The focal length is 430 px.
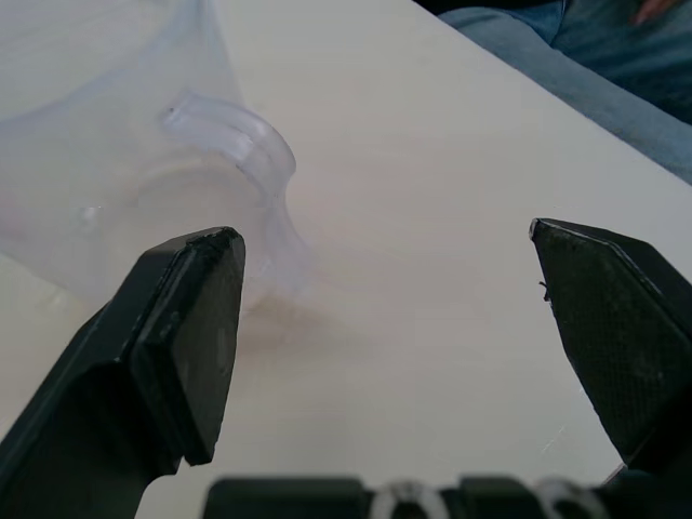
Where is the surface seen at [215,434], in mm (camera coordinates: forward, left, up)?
(73, 22, -31)

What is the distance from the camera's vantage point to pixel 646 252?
0.071 meters

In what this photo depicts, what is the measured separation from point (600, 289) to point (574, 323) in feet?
0.037

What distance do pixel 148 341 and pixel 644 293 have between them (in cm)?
7.1

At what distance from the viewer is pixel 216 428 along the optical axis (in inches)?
2.89

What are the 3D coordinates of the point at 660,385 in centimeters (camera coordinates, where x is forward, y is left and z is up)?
(6.0, -4.5, -1.9)

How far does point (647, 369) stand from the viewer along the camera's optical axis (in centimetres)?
6.2

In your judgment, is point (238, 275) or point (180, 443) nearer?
point (180, 443)

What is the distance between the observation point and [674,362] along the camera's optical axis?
0.191 ft

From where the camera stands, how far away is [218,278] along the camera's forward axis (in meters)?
0.076

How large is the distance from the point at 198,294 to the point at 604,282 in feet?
0.220

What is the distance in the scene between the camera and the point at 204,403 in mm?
68

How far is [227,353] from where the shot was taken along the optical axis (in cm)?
8.1

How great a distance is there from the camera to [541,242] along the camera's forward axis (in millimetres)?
97

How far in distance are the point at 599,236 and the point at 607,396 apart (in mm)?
28

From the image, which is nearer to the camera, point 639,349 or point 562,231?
point 639,349

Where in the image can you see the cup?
(130,184)
